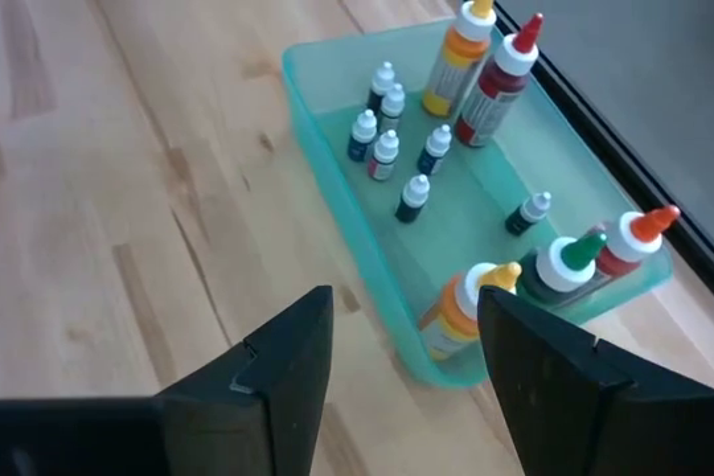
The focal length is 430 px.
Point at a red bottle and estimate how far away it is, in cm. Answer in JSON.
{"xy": [504, 77], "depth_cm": 30.9}
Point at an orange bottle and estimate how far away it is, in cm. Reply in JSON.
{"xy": [448, 321], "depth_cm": 22.1}
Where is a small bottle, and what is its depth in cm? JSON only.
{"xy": [364, 131], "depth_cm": 31.7}
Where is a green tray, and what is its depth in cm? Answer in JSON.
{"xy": [537, 159], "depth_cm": 38.5}
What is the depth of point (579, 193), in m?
0.363
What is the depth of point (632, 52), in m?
2.018
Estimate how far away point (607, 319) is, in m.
0.327
